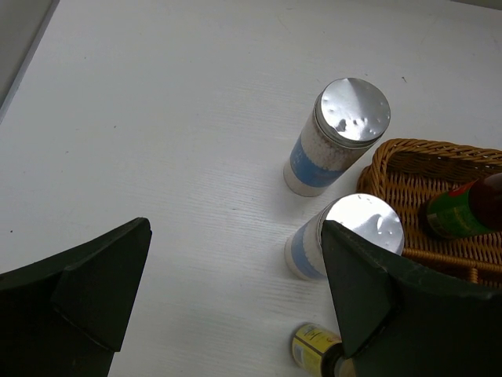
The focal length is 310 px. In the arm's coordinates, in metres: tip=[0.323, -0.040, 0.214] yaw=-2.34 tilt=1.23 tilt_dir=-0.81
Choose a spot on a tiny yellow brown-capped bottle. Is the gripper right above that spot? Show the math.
Tiny yellow brown-capped bottle: pixel (316, 347)
Going straight down, the gripper lands at: (223, 269)
Error right in the picture ≈ 0.076 m
Error up in the picture ≈ -0.070 m
Picture right, in the arm's axes = (cos(yaw), sin(yaw)) = (cos(-2.34), sin(-2.34)) = (-0.696, -0.718)
Picture up, in the arm's axes = (-sin(yaw), cos(yaw)) = (0.718, -0.696)
Move = error right * picture right + error up * picture up = 0.076 * (-0.696, -0.718) + (-0.070) * (0.718, -0.696) = (-0.103, -0.006) m
Target = tip + move = (0.323, -0.040) + (-0.103, -0.006) = (0.220, -0.046) m
Distance to move = sqrt((-0.103)^2 + (-0.006)^2) = 0.103 m
Lined up (within 0.02 m)? 0.103 >= 0.02, so no
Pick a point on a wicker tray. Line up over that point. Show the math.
Wicker tray: pixel (410, 170)
Going straight down, the gripper lands at: (223, 269)
Error right in the picture ≈ 0.223 m
Error up in the picture ≈ 0.115 m
Picture right, in the arm's axes = (cos(yaw), sin(yaw)) = (cos(-2.34), sin(-2.34)) = (-0.696, -0.718)
Picture up, in the arm's axes = (-sin(yaw), cos(yaw)) = (0.718, -0.696)
Move = error right * picture right + error up * picture up = 0.223 * (-0.696, -0.718) + 0.115 * (0.718, -0.696) = (-0.073, -0.240) m
Target = tip + move = (0.323, -0.040) + (-0.073, -0.240) = (0.250, -0.280) m
Distance to move = sqrt((-0.073)^2 + (-0.240)^2) = 0.251 m
Lined up to begin with (within 0.02 m)? 0.251 >= 0.02, so no
